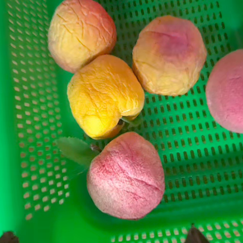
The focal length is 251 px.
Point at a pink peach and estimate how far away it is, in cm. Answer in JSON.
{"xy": [127, 174], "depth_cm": 19.5}
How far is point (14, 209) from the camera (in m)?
0.184
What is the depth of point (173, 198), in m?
0.248
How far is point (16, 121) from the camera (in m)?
0.207
